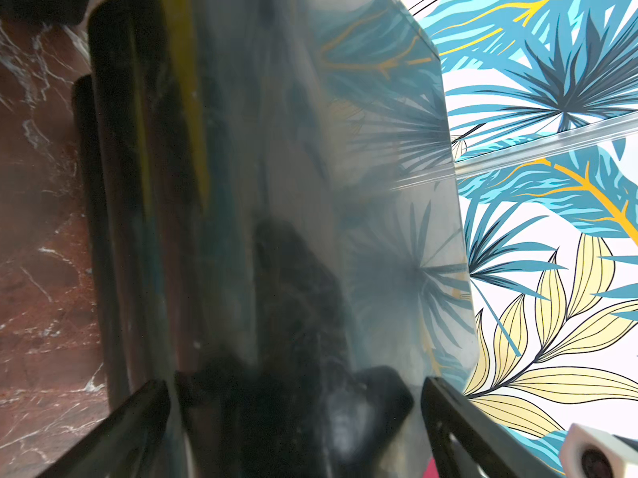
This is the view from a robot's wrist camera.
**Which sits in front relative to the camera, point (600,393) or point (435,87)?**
Point (435,87)

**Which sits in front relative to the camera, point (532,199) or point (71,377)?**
Point (71,377)

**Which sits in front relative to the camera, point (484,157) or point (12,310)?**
Point (12,310)

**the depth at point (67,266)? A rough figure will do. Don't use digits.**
Sixteen centimetres

